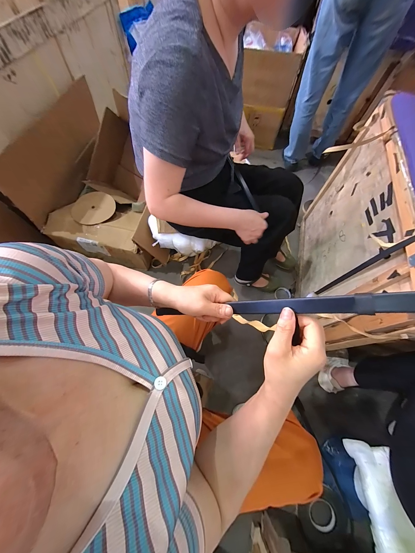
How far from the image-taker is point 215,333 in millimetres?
941

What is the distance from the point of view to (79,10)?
0.830 m

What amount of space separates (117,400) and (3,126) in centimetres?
101.6

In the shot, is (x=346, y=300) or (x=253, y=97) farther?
(x=253, y=97)

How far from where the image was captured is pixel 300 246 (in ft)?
3.685

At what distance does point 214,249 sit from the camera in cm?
111.7

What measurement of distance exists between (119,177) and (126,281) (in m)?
1.041

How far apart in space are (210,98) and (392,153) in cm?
56.5

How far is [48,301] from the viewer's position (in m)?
0.197

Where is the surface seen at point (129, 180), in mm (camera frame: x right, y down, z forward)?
(-462, -572, 1159)

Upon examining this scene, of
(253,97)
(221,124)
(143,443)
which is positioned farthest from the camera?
(253,97)

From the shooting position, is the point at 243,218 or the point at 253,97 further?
the point at 253,97

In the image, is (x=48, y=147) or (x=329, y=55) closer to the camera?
(x=48, y=147)

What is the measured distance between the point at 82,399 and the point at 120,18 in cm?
195.7

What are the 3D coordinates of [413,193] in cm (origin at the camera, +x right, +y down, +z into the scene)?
(48.4, -19.6, 45.8)

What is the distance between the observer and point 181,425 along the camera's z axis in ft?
0.747

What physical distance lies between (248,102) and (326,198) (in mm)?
986

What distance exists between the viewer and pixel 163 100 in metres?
0.346

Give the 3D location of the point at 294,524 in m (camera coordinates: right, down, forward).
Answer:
(0.288, 0.826, 0.648)

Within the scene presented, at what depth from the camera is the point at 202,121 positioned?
0.407 m

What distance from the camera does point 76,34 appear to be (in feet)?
2.875

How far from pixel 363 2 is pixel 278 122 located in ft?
1.983

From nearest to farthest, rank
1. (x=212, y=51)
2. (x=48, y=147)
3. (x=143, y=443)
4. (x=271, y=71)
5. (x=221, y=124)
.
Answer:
(x=143, y=443) < (x=212, y=51) < (x=221, y=124) < (x=48, y=147) < (x=271, y=71)
